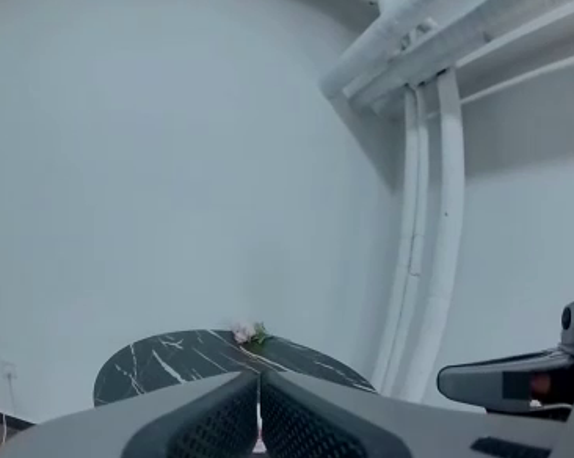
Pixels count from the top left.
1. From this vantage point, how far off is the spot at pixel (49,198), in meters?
~0.712 meters
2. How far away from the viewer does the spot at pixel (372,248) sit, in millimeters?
~1374 millimeters
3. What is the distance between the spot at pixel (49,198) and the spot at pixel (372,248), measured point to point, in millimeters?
~1642 millimeters
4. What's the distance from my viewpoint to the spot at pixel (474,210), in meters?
~0.979 meters
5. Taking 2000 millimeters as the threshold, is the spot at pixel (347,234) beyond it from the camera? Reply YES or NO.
NO
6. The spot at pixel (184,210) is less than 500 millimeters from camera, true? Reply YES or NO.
NO
